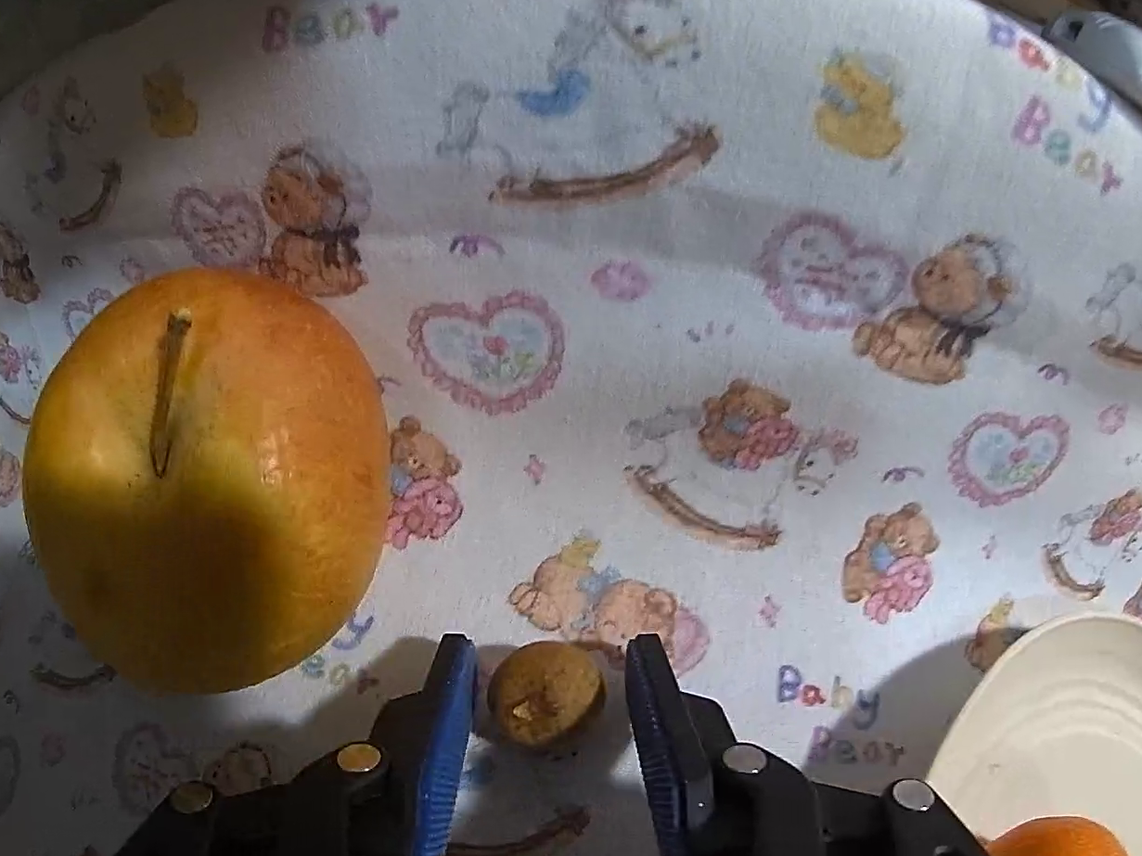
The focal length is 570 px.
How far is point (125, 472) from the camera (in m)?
0.081
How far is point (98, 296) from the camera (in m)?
0.123
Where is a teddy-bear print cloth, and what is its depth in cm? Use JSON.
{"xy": [789, 327], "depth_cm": 10.1}
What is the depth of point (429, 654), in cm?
13.2
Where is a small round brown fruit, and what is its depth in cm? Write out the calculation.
Pixel: (547, 687)
Edges: (498, 726), (591, 658)
Size in the image = √((591 - 498)² + (726 - 658)²) = 115 px
True size ≈ 2.3 cm
Depth = focal length × true size / size in the image = 570 × 2.3 / 115 = 11.4 cm
